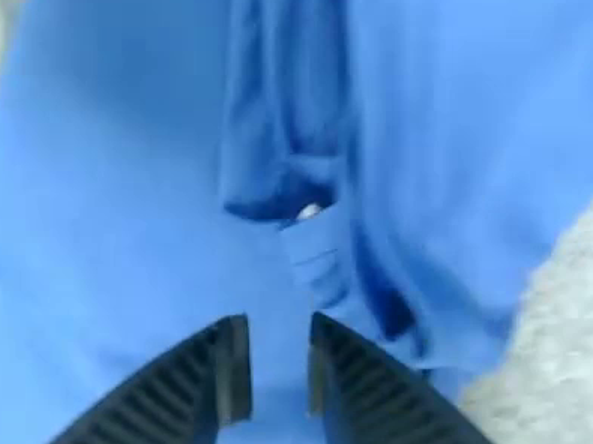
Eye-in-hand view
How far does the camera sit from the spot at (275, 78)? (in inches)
6.2 in.
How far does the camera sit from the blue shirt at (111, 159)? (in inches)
6.6 in.
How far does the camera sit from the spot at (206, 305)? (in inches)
7.1 in.
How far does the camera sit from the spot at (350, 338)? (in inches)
5.0 in.
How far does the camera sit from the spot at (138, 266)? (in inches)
7.0 in.
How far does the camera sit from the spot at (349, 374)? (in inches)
4.5 in.
